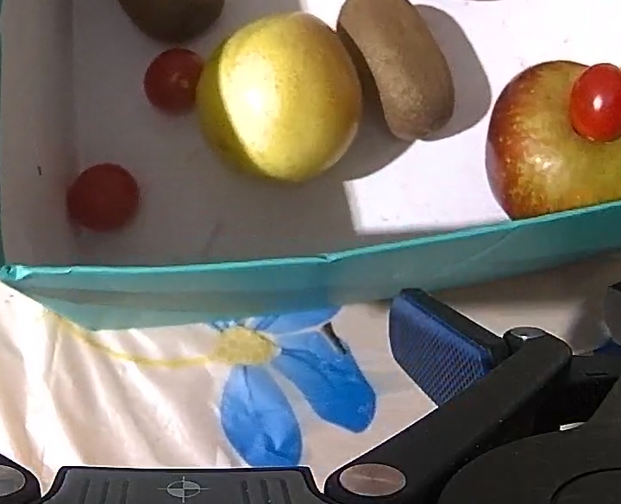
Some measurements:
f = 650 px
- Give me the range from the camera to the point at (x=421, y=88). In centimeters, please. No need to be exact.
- 24cm.
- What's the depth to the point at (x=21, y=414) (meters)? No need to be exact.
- That's 0.23m.
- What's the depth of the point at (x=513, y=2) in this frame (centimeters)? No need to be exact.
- It's roughly 30cm from the lens.
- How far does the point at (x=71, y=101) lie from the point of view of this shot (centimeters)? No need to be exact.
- About 25cm from the camera.
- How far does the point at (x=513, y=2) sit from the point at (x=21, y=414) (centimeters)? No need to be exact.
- Just about 29cm.
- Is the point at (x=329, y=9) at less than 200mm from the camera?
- no
